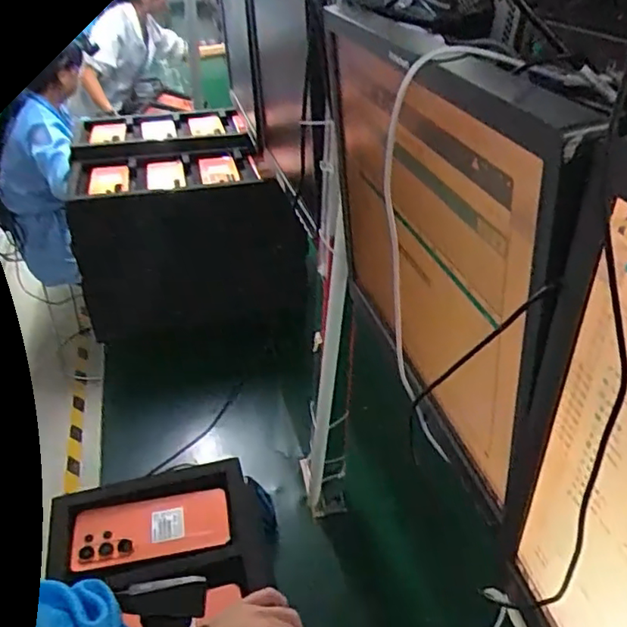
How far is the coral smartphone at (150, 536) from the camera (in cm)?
66.9
